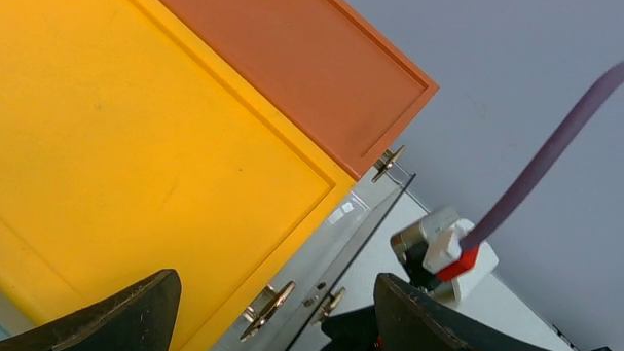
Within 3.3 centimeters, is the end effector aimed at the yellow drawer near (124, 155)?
no

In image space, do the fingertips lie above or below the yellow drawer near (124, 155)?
In the picture, the fingertips are below the yellow drawer near (124, 155).

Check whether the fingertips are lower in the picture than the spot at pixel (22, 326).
No.

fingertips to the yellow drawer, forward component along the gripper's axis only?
Only counting the approach direction, the yellow drawer is forward of the fingertip plane by 5.9 centimeters.

